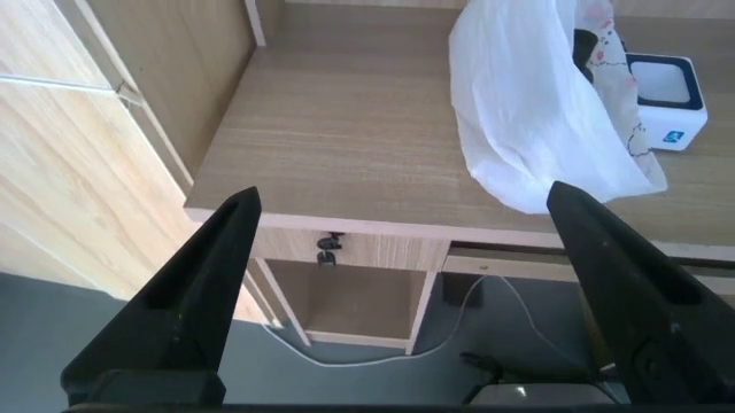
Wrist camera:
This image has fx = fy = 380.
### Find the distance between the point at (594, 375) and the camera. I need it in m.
0.986

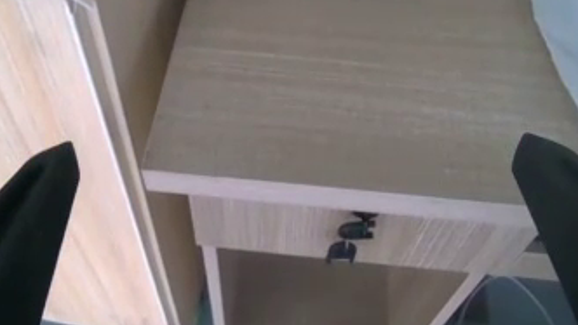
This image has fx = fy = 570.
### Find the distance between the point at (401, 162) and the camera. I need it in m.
0.434

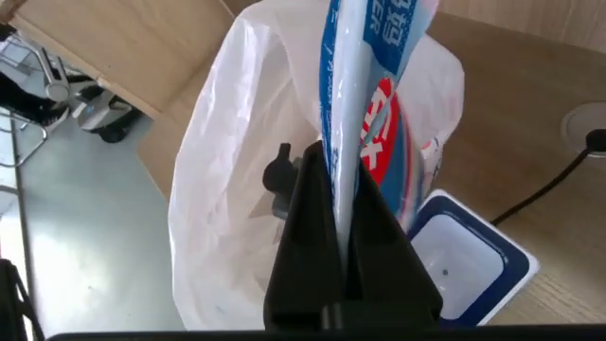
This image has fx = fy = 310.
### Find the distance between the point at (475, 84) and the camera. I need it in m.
0.372

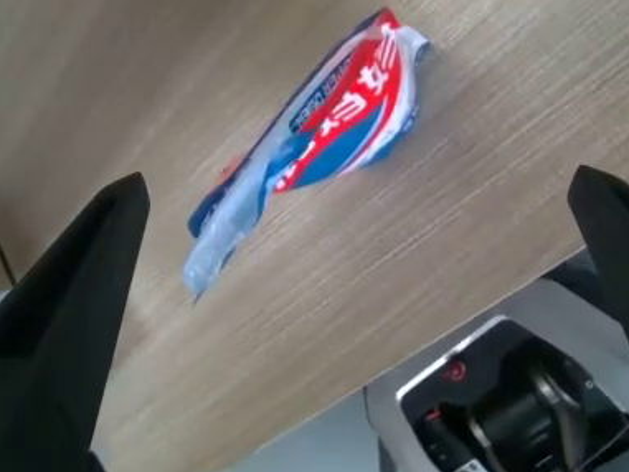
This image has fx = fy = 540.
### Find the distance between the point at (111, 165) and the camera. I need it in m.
0.476

